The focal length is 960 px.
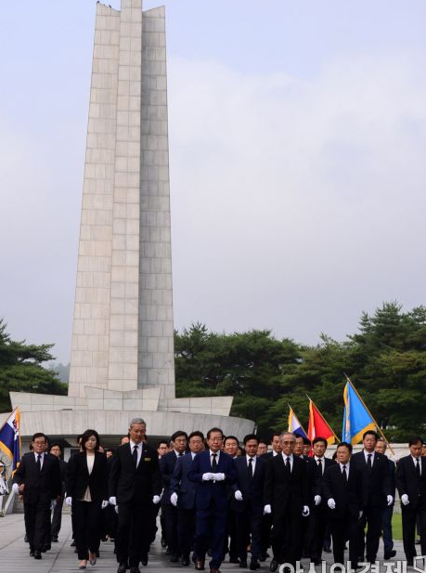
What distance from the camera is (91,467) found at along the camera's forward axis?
11.4 metres

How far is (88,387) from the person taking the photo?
37328 millimetres

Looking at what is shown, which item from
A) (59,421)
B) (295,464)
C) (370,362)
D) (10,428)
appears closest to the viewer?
(295,464)

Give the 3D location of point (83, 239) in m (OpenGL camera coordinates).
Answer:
(-5.32, 1.94, -39.33)

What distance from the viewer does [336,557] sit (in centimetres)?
1165

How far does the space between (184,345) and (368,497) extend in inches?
1673

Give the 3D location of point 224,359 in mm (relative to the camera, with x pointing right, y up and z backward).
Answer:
(630, -4145, -54325)

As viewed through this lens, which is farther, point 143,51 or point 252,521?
point 143,51

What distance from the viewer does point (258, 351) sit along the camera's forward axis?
54.2 meters

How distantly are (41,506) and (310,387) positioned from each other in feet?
127

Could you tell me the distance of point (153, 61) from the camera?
135ft

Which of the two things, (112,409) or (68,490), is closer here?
(68,490)

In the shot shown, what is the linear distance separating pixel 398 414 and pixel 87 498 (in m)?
33.8

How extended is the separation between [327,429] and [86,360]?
17219mm

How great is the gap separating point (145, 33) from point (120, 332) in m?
13.0

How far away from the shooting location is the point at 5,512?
28.7 meters

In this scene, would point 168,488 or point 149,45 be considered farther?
point 149,45

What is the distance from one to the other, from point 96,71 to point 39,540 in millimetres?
31188

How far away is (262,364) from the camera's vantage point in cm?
5455

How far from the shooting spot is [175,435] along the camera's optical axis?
12846 mm

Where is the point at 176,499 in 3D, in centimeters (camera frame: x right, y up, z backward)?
(-43, -253, -1141)

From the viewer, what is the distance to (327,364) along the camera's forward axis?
49416 mm

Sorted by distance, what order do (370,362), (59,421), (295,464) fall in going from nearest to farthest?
(295,464) → (59,421) → (370,362)
